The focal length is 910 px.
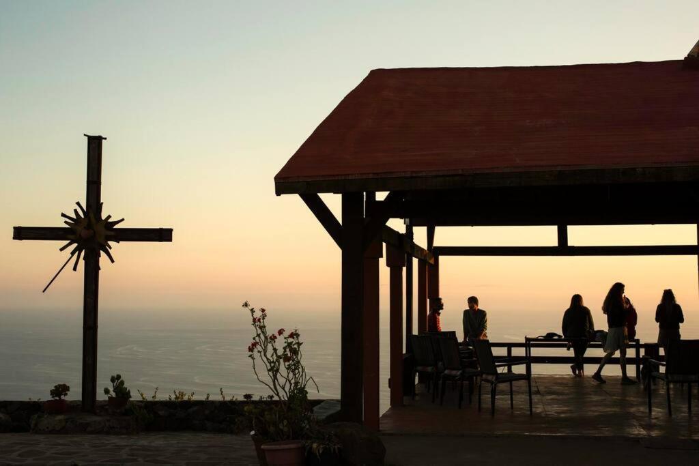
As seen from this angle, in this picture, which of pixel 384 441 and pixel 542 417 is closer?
pixel 384 441

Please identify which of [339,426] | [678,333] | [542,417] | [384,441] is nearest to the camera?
[339,426]

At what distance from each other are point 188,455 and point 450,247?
25.2 feet

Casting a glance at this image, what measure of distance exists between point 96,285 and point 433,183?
5.29 meters

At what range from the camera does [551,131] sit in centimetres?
829

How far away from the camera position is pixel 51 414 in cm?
1045

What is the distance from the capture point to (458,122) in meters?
8.85

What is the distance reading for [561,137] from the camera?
8.06 metres

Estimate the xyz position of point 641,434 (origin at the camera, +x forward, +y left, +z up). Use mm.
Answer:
(8398, -2700, -1863)

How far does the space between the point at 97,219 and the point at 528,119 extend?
5355 mm

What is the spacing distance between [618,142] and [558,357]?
7.49 metres

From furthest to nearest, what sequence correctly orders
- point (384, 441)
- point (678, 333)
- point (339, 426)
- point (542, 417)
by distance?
point (678, 333), point (542, 417), point (384, 441), point (339, 426)

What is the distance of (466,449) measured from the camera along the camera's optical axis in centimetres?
763

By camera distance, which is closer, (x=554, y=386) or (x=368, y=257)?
(x=368, y=257)

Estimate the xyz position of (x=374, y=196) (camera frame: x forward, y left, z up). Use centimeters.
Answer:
(896, -25, 36)

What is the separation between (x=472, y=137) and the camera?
8.33 meters

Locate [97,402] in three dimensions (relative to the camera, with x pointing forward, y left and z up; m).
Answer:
(11.22, 3.11, -2.09)

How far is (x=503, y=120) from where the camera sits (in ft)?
28.9

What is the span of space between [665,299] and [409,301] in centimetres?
355

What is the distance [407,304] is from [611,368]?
153 feet

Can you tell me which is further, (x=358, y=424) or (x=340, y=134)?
(x=340, y=134)

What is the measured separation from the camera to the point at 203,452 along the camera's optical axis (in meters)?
8.22

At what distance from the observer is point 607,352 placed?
12.9m
